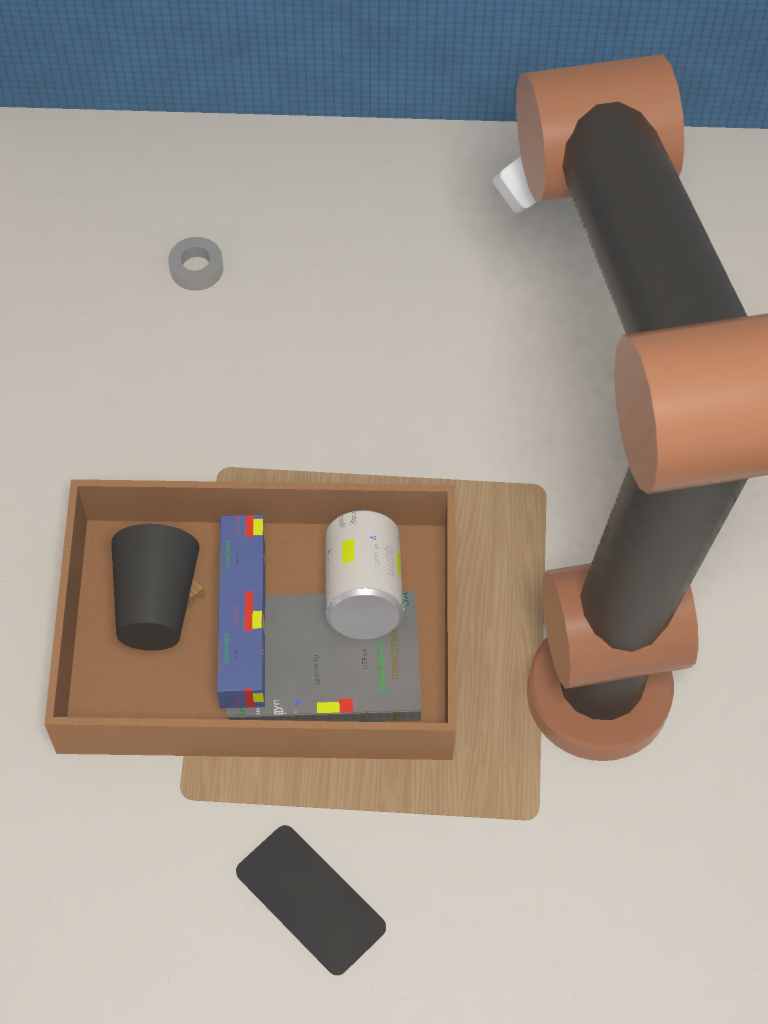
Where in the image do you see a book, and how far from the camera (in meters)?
(335, 667), 1.809 meters

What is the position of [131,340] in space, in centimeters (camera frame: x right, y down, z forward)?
(-27.3, -18.5, 202.3)

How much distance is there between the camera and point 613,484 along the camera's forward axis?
1.941m

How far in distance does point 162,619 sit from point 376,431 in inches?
13.69

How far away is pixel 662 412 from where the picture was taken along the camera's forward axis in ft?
3.895

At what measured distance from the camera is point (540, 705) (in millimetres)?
1783

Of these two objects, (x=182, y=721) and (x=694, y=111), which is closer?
(x=182, y=721)

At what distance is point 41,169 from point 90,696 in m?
0.659

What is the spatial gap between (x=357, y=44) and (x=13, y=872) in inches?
37.99

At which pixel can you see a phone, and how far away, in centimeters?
(311, 900), 172.0 centimeters

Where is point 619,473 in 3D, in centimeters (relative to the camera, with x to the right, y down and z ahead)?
(24.5, -4.0, 194.8)

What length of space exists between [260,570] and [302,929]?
1.131ft

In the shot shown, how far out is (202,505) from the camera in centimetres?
188.1

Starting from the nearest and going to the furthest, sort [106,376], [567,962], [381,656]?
[567,962]
[381,656]
[106,376]

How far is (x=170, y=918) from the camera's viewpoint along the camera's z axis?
1720 millimetres

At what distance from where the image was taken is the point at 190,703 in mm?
1817

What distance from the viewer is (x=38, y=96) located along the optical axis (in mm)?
2160

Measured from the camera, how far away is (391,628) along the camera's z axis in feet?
5.922

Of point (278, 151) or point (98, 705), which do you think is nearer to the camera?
point (98, 705)
